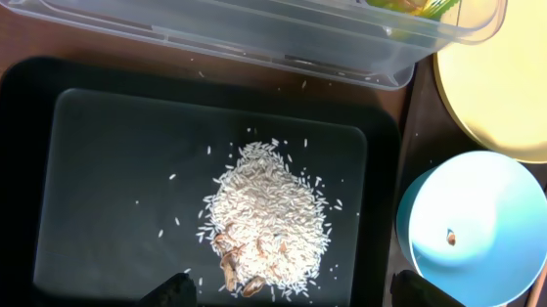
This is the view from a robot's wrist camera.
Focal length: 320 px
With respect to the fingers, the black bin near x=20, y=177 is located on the left.
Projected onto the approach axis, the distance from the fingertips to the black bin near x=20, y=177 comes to 12.1 cm.
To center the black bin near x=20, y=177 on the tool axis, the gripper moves 18.5 cm left and 2.3 cm down.
